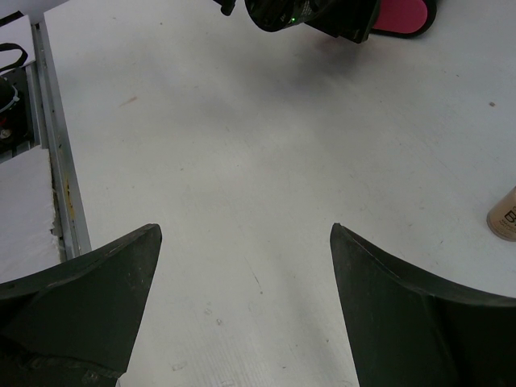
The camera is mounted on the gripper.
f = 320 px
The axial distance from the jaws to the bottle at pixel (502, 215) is 7.7 cm.
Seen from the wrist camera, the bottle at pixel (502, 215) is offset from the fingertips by 21.5 cm to the right.
